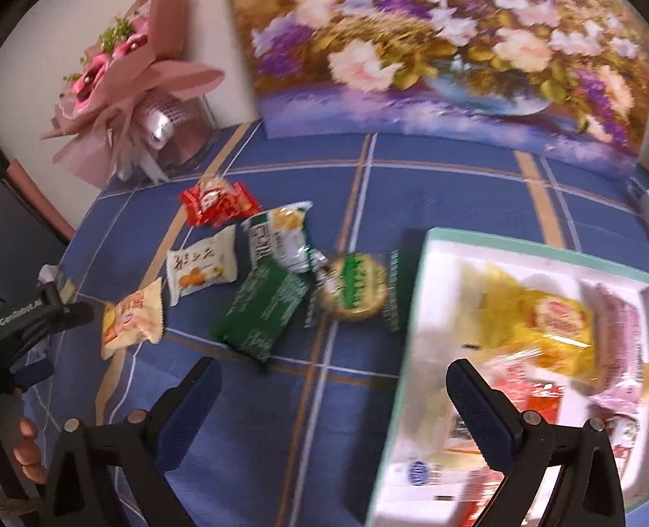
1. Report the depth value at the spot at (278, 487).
About 14.2 cm from the camera.
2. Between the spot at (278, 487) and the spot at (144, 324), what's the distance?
Around 18.2 cm, point to point.
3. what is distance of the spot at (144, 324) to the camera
20.8 cm or so.
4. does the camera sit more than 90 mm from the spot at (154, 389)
yes
